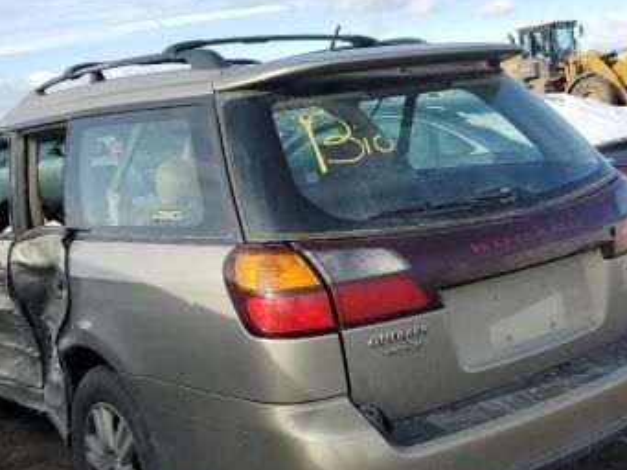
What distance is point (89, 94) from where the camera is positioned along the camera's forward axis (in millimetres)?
3987

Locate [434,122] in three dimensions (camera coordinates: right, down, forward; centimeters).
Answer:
(41, -38, 347)

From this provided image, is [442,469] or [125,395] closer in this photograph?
[442,469]

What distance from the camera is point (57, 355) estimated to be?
386 cm

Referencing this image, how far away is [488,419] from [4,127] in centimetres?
264

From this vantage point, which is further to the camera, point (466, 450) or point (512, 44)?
point (512, 44)

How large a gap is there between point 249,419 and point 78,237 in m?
1.24

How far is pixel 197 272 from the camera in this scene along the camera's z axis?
10.1ft

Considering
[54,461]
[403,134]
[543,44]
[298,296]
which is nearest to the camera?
[298,296]

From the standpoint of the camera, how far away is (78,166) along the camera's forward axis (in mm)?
3877

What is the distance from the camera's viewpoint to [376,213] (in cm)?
303

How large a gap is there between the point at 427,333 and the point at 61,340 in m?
1.56

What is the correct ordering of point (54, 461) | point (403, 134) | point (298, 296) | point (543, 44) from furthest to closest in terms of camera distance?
point (543, 44), point (54, 461), point (403, 134), point (298, 296)

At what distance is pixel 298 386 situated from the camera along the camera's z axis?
2.80 meters

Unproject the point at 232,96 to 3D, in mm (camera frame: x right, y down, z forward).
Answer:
(-257, -437, 3200)

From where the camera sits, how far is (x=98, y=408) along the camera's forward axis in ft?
11.9

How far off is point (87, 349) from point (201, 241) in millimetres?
817

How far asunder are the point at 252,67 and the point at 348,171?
1.58ft

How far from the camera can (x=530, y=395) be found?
3.13 m

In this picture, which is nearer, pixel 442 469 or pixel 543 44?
pixel 442 469

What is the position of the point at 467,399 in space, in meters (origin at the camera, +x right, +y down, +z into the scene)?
(0.47, 0.50, 3.04)

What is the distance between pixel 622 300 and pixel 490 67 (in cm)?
96

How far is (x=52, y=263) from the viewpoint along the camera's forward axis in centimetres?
388
